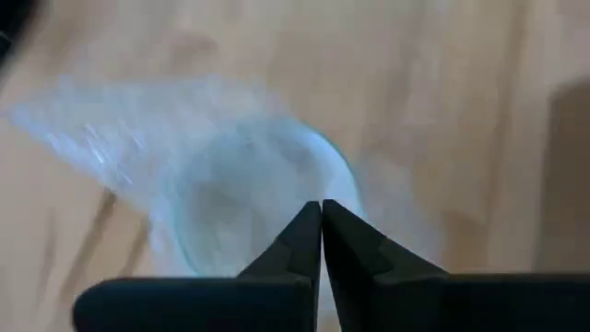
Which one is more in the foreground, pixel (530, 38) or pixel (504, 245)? Pixel (504, 245) is nearer the lens.
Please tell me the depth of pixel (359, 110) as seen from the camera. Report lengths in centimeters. About 26.7 centimetres.
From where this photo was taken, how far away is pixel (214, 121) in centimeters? About 23.2 centimetres.
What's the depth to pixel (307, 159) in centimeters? Roughly 24.0 centimetres from the viewpoint.
